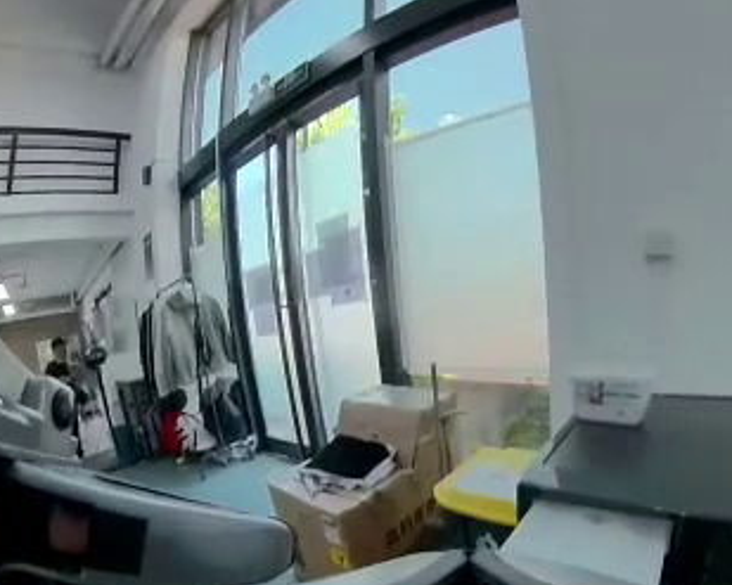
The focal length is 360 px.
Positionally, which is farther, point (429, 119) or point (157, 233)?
point (157, 233)

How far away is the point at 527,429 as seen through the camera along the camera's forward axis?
139.2 centimetres

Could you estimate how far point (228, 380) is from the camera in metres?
2.914

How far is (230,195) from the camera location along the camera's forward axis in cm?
307.0

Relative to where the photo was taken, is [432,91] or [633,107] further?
[432,91]

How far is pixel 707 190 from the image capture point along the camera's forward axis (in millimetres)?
746

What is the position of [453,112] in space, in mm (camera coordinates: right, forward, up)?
(385, 1717, 904)

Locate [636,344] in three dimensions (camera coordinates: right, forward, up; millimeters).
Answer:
(816, 880, -127)

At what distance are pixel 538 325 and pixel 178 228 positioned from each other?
360.7 centimetres

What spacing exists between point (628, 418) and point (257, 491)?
7.620 feet

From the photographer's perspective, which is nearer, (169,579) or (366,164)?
(169,579)

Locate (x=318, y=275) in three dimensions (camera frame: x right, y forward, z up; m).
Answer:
(-0.296, 2.340, 0.105)

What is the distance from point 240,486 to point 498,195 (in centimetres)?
236.3

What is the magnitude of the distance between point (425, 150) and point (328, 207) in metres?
0.727

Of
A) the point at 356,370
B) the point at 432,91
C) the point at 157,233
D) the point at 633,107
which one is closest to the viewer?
the point at 633,107

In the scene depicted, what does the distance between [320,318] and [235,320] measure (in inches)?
39.09

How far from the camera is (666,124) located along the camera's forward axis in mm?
825

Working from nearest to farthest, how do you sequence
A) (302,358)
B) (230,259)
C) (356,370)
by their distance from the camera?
(356,370) < (302,358) < (230,259)

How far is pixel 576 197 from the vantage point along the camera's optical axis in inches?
40.25

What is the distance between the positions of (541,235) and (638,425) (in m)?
1.045

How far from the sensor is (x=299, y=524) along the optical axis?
1130 millimetres

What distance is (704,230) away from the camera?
2.463 ft

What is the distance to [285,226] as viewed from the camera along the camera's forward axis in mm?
2509
